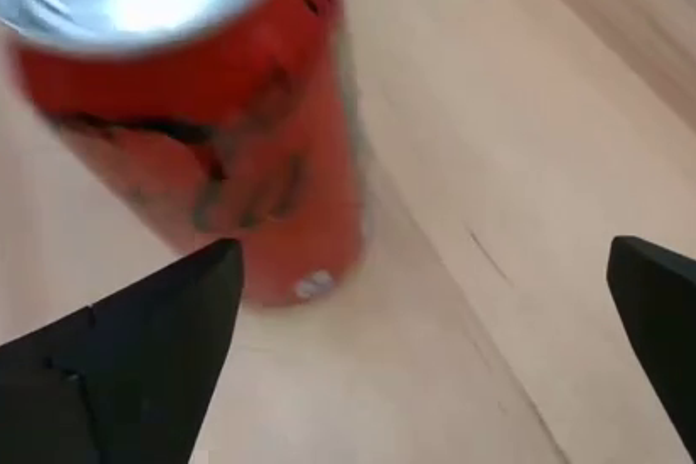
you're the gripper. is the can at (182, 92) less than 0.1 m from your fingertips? Yes.
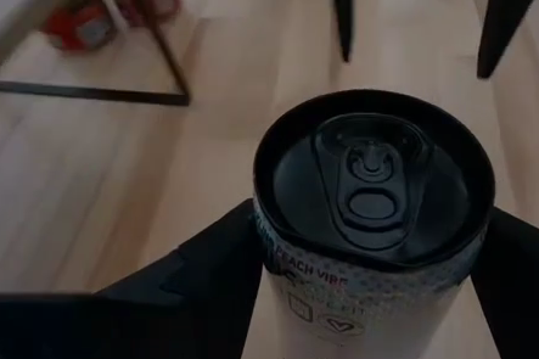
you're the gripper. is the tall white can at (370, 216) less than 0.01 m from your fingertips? No.
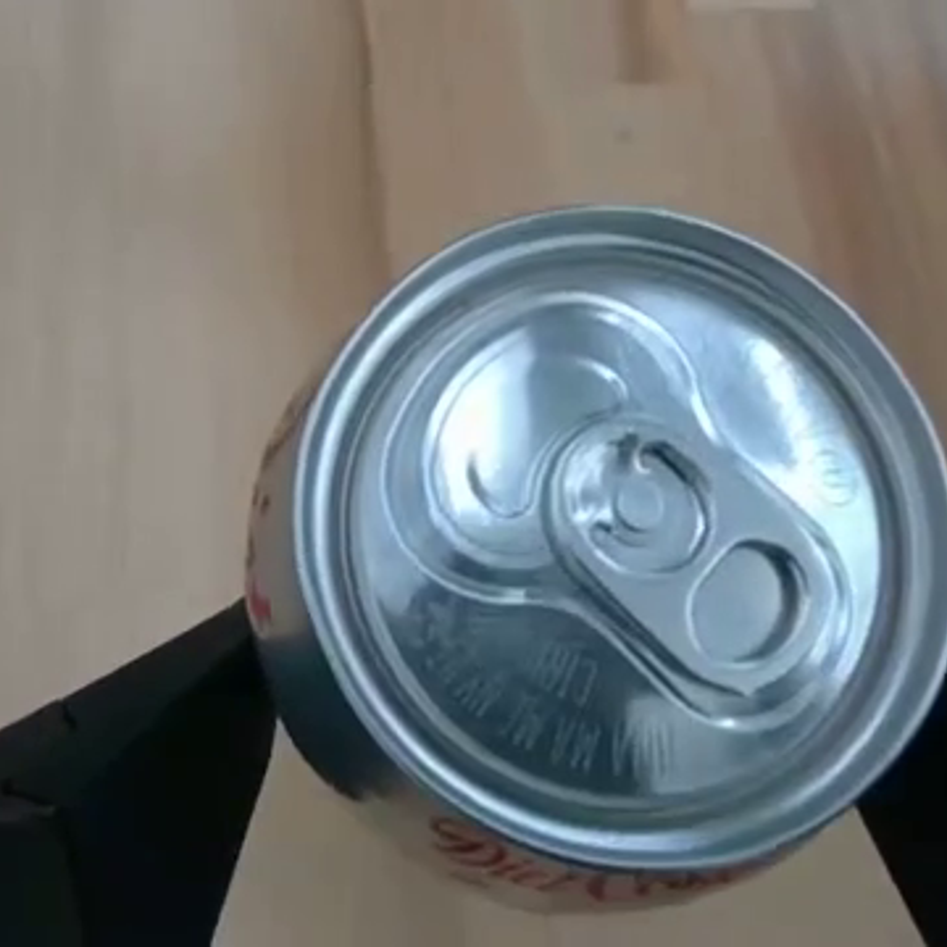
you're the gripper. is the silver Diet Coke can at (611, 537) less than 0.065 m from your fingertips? Yes.
